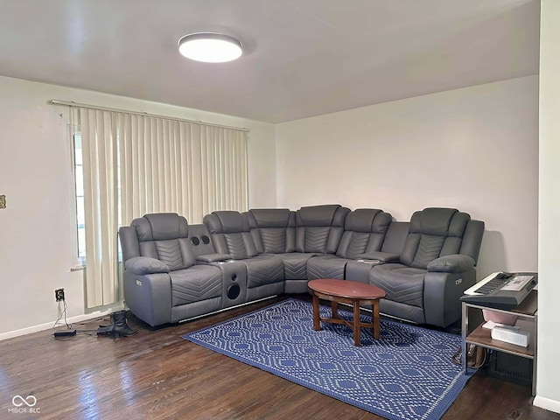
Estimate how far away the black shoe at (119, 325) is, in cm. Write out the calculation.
Edge pixels: (96, 332), (136, 332)
Real size parallel to the image plane ≈ 37.8 cm
Size in pixels = 136 − 96 = 40 px
Focal length ≈ 370 px
Depth = focal length × real size ÷ size in pixels = 370 × 37.8 ÷ 40 = 349.6 cm
